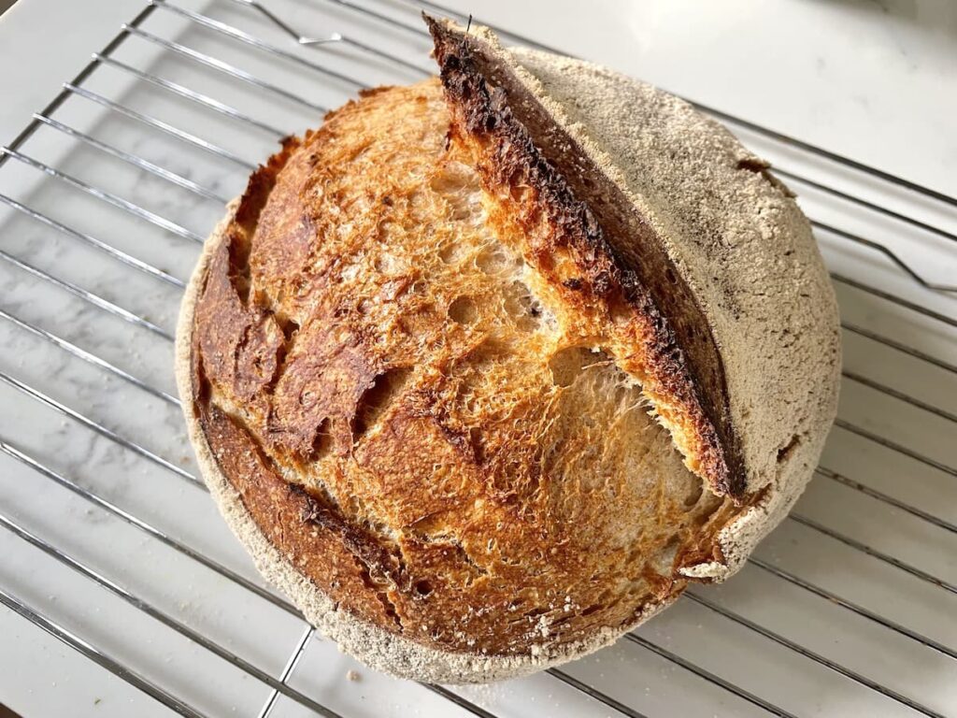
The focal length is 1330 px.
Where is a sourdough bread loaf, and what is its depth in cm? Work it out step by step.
Location: (507, 364)
Edge pixels: (210, 483), (808, 235)
Apparent span = √((808 − 210)² + (483 − 235)²) = 647 px
Actual span ≈ 21.5 cm
Depth = focal length × actual span / apparent span = 1330 × 21.5 / 647 = 44.2 cm
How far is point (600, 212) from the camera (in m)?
0.427
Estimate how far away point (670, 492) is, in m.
0.439
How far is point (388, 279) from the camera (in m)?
0.437
